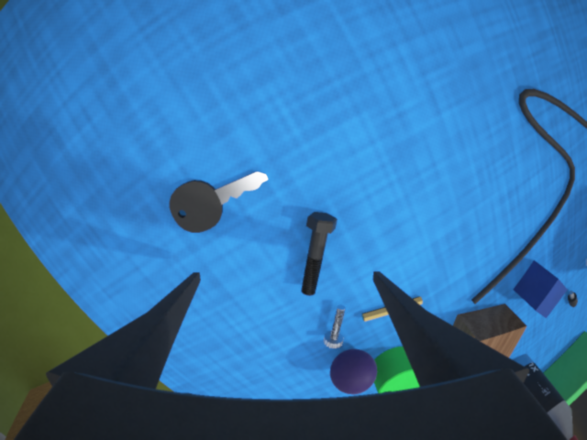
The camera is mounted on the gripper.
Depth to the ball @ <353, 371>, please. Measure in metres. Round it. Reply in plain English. The ball @ <353, 371> is at a depth of 0.16 m.
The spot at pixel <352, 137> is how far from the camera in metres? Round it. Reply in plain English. The camera's distance to the spot at pixel <352, 137> comes out to 0.13 m.
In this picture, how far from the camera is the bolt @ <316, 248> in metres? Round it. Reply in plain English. The picture puts the bolt @ <316, 248> at a depth of 0.14 m.
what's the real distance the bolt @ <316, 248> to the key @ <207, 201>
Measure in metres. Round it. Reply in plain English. The vector from the bolt @ <316, 248> to the key @ <207, 201> has a length of 0.06 m.
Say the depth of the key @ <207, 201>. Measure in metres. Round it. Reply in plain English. The distance between the lens and the key @ <207, 201> is 0.13 m.
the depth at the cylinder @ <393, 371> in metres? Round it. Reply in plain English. The cylinder @ <393, 371> is at a depth of 0.17 m.
